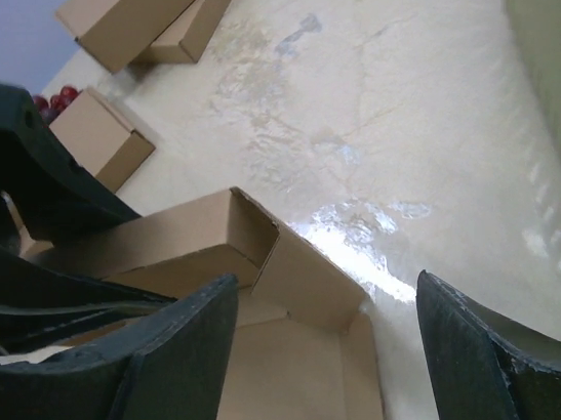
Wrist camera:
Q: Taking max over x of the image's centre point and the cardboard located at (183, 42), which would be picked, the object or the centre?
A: the centre
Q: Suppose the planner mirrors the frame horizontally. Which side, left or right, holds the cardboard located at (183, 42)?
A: right
